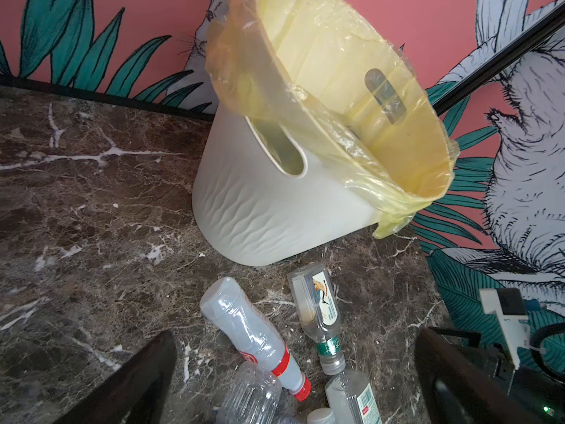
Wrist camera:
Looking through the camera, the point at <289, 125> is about 17.3 centimeters away.
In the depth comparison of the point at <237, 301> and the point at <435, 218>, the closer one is the point at <237, 301>.
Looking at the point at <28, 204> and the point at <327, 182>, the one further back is the point at <28, 204>.
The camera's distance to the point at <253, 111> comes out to 18.5 centimeters.
